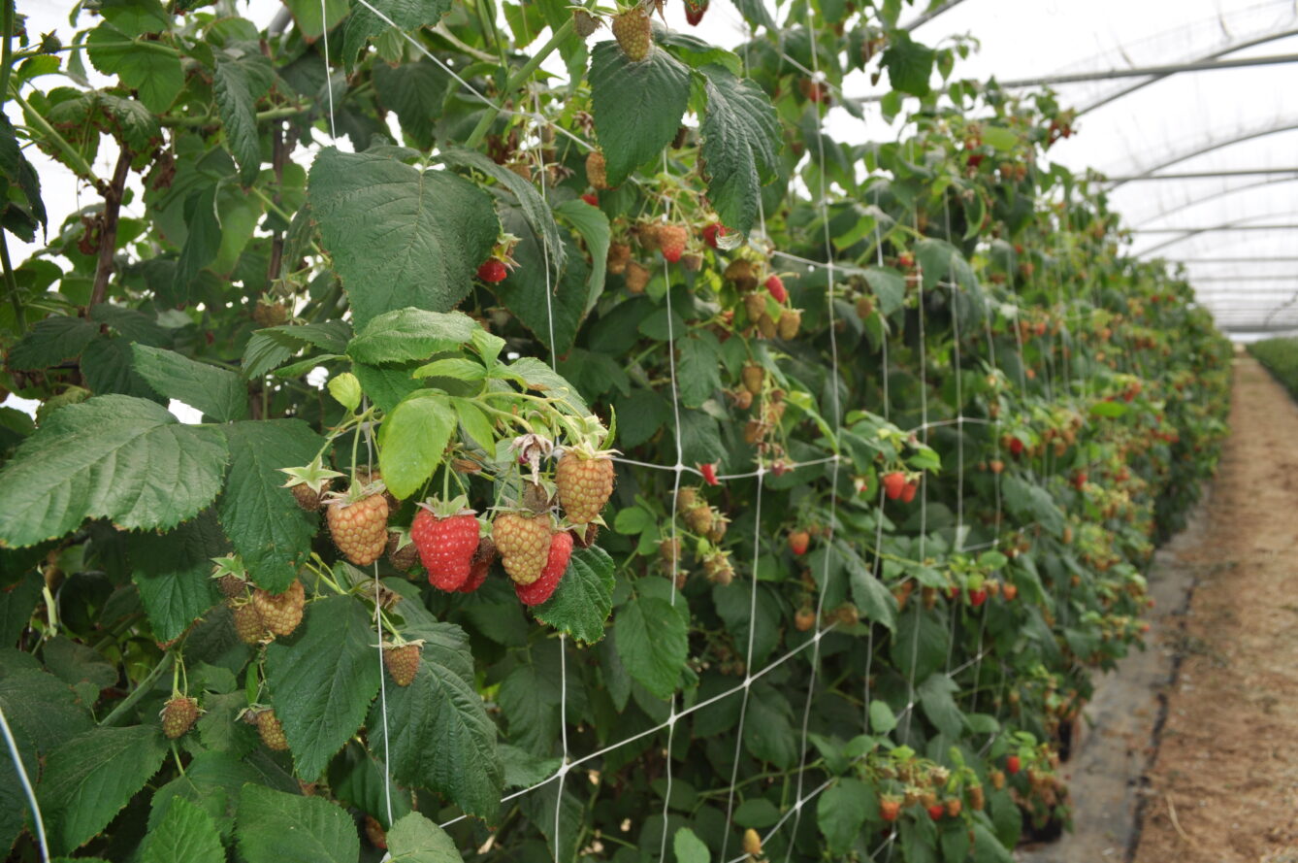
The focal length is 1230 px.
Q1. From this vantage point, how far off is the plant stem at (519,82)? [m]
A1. The distance between the lens and the plant stem at (519,82) is 0.540 m.

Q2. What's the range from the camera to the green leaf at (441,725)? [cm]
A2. The depth of the green leaf at (441,725) is 46.8 cm.

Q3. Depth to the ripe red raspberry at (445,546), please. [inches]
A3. Relative to the camera, the ripe red raspberry at (445,546) sits at a depth of 15.7 in.

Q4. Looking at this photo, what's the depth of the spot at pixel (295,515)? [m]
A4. From the viewpoint of this photo, the spot at pixel (295,515) is 0.415 m away.

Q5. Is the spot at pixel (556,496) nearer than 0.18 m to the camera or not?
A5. no

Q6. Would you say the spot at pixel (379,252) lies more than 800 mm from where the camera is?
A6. no

